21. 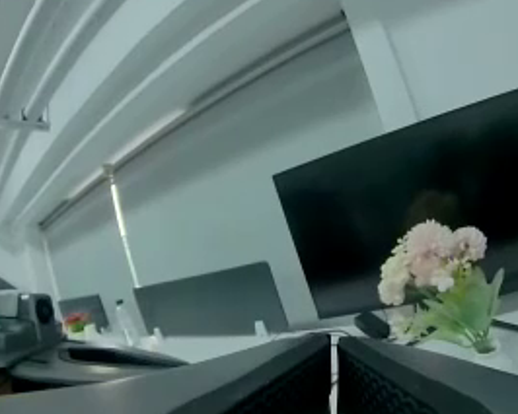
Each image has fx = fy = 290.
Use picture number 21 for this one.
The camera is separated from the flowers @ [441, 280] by 27.9 centimeters.
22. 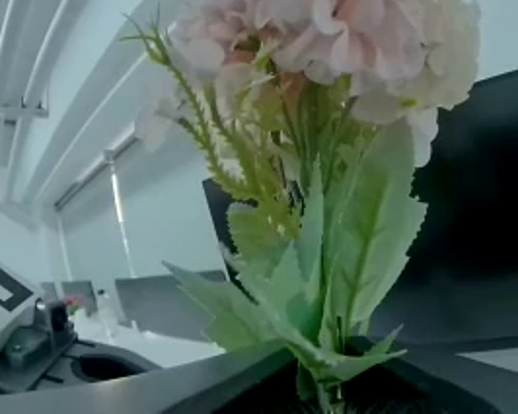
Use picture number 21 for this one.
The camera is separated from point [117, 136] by 162.7 centimeters.
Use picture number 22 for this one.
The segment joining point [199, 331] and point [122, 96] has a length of 112.6 centimeters.
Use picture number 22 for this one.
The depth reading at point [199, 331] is 95.5 centimeters.
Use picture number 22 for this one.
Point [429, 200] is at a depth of 32.6 centimeters.
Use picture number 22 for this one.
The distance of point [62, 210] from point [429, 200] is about 339.5 centimeters.
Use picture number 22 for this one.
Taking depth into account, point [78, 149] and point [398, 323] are 214.2 centimeters apart.
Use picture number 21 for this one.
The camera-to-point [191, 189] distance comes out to 144.3 centimeters.
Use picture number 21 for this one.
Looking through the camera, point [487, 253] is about 44.3 centimeters away.
